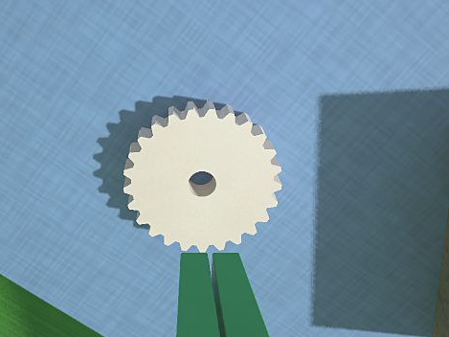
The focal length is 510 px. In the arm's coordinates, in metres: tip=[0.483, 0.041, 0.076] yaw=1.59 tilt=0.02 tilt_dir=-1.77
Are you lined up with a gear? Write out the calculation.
Gear: at (190, 153)
Spot straight below the gripper: (196, 178)
Gap right in the image ≈ -0.002 m
Gap up in the image ≈ 0.013 m
Image right, in the arm's axes = (cos(yaw), sin(yaw)) = (cos(1.59), sin(1.59)) = (-0.019, 1.000)
Image up, in the arm's axes = (-sin(yaw), cos(yaw)) = (-1.000, -0.019)
Move = gap right · image right + gap up · image up = -0.002 · (-0.019, 1.000) + 0.013 · (-1.000, -0.019) = (-0.013, -0.002) m
Goal = tip + move = (0.483, 0.041) + (-0.013, -0.002) = (0.470, 0.039) m
Length of the move = √((-0.013)² + (-0.002)²) = 0.013 m
Lined up (within 0.02 m)? 0.013 < 0.02, so yes
